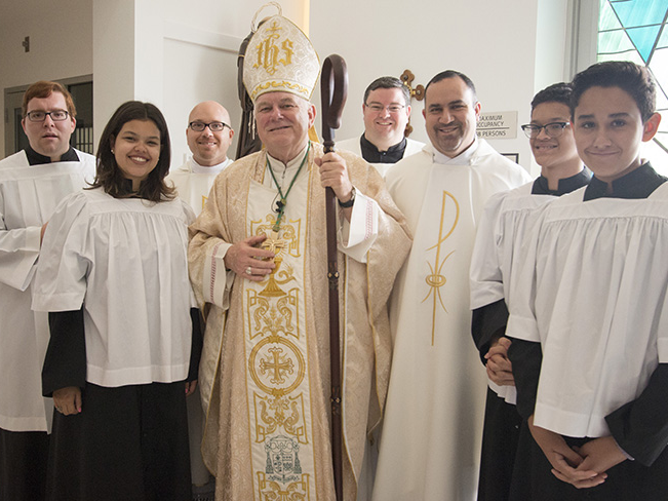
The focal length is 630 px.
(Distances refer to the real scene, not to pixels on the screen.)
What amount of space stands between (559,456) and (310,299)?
1077 mm

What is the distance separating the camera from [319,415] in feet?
7.74

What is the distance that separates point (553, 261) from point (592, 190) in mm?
212

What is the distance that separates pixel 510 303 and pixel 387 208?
0.76m

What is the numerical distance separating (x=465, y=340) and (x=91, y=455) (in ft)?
4.65

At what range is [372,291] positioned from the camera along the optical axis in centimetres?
243

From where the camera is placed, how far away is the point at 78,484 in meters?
2.25

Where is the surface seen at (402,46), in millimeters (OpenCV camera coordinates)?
(555, -1645, 5085)

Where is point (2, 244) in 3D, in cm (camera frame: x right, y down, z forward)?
(-134, -2, 257)

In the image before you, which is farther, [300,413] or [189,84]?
[189,84]

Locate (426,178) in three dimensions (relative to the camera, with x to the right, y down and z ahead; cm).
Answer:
(38, -30, 257)

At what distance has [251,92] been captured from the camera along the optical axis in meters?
2.52

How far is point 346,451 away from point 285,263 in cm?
74

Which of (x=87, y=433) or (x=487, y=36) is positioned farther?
(x=487, y=36)

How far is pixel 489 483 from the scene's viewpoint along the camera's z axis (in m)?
2.13

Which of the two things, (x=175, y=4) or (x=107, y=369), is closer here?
(x=107, y=369)

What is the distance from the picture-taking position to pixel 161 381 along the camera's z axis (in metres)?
2.34

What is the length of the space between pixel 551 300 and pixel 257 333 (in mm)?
1153

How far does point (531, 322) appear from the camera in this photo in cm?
176

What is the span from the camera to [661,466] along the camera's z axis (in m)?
1.53

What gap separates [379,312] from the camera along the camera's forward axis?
248 centimetres
